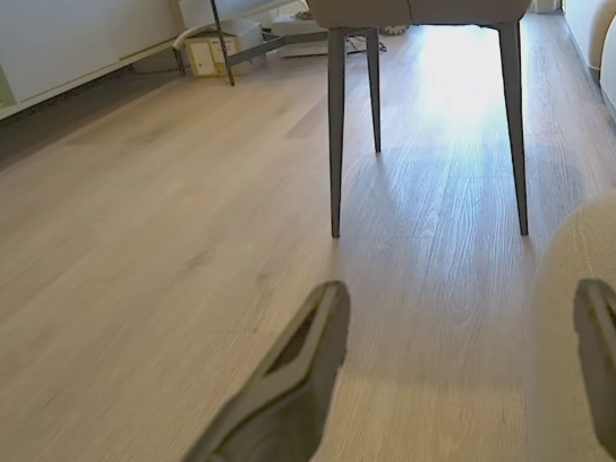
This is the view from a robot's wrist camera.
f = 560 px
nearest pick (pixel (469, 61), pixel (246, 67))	pixel (469, 61)
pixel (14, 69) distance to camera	1.82 m
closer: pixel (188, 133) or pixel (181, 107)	pixel (188, 133)
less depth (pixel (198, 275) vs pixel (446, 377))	pixel (446, 377)
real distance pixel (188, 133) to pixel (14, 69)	0.49 m
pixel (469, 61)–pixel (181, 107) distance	1.17 m
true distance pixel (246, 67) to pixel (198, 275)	1.85 m
